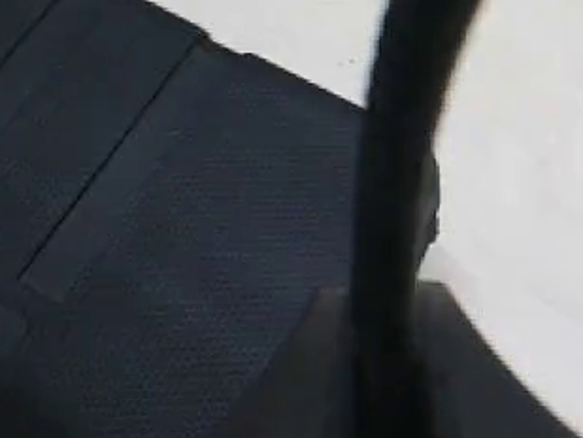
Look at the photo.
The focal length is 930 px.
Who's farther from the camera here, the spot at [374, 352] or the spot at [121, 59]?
The spot at [121, 59].
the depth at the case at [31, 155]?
0.23 metres.
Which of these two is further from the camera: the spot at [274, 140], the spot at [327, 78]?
The spot at [327, 78].
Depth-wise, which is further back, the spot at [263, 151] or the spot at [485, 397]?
The spot at [263, 151].
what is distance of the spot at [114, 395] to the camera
0.21 metres.
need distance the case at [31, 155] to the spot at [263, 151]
0.06 metres.
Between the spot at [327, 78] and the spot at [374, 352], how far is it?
0.22 metres.
